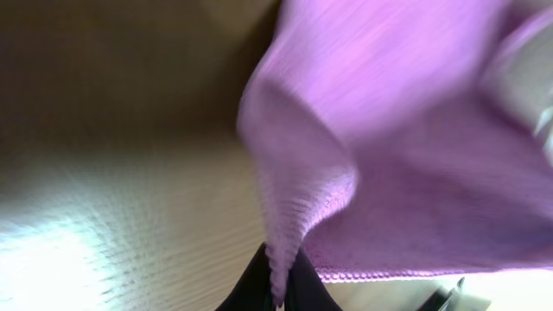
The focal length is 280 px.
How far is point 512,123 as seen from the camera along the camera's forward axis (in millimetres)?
207

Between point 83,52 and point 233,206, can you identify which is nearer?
point 83,52

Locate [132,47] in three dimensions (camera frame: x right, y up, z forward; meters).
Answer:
(-0.045, 0.034, 0.087)

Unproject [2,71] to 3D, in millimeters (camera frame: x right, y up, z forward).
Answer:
(-70, 22, 71)

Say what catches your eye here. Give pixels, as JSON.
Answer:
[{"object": "cloth", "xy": [380, 155]}]

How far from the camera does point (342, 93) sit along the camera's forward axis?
14.8 cm

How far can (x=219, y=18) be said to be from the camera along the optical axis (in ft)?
0.33

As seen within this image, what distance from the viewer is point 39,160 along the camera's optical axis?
0.08 meters

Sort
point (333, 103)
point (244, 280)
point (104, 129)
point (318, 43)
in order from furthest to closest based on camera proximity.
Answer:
1. point (333, 103)
2. point (318, 43)
3. point (104, 129)
4. point (244, 280)

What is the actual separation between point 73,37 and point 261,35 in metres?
0.06

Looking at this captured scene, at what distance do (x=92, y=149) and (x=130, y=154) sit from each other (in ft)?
0.04

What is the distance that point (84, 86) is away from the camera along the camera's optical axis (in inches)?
3.24

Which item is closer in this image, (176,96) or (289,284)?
(289,284)

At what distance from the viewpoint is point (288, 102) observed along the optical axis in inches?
5.20

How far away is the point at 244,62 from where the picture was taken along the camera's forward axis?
11.3 cm

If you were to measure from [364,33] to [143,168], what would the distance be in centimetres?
11.7

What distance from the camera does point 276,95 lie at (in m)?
0.13
